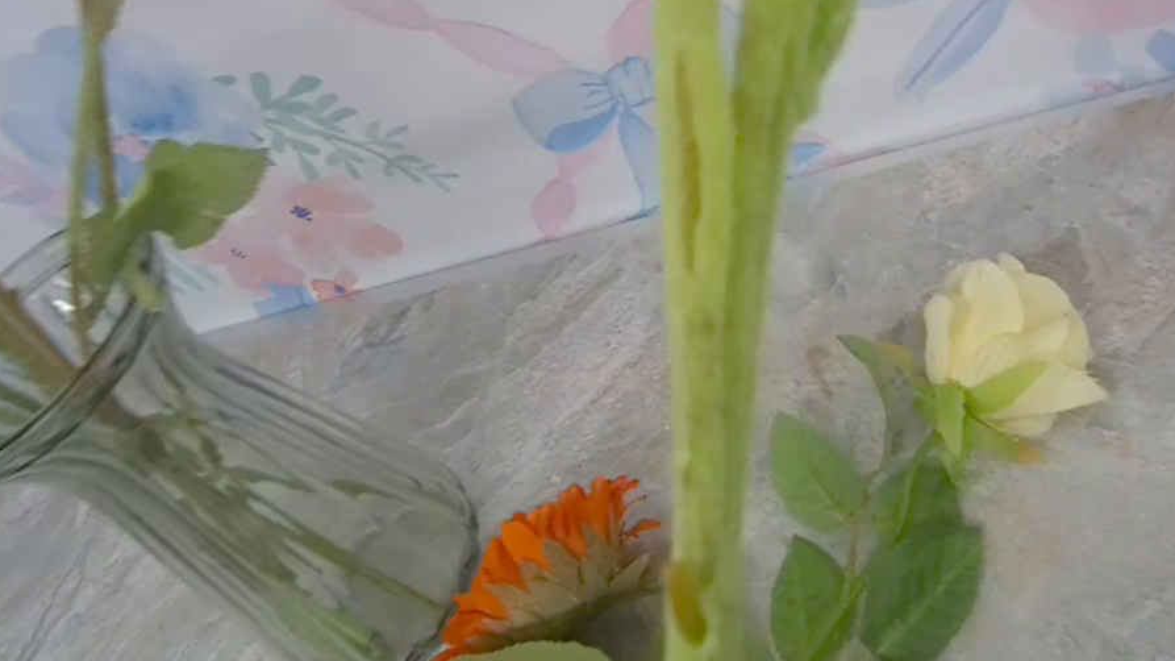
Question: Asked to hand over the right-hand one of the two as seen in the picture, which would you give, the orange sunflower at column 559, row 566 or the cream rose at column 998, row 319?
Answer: the cream rose

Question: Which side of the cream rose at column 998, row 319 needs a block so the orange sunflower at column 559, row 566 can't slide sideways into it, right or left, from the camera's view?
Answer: left

